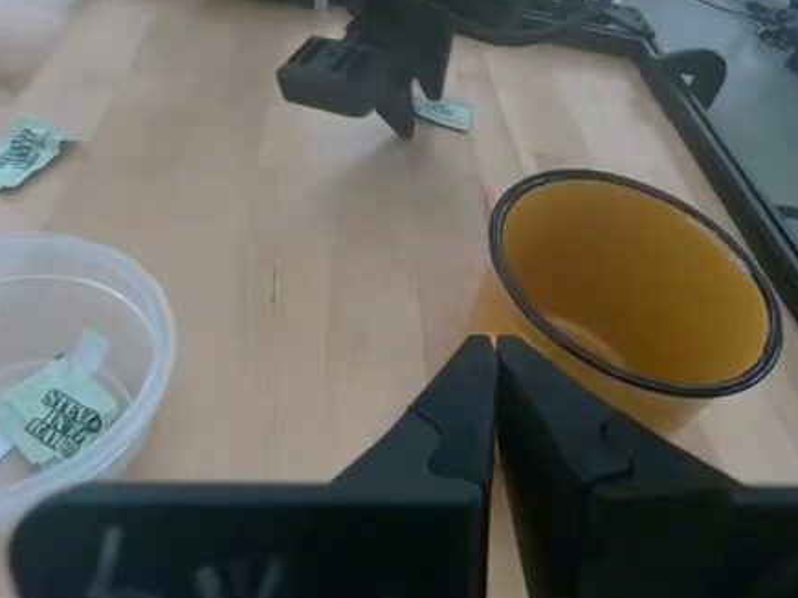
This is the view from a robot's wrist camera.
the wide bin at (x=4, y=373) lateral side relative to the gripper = left
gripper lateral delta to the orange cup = right: 3.3 inches
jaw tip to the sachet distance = 7.4 inches
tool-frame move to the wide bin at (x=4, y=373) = left: 7.1 inches, down: 2.3 inches, forward: 4.2 inches
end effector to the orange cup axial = 6.3 inches
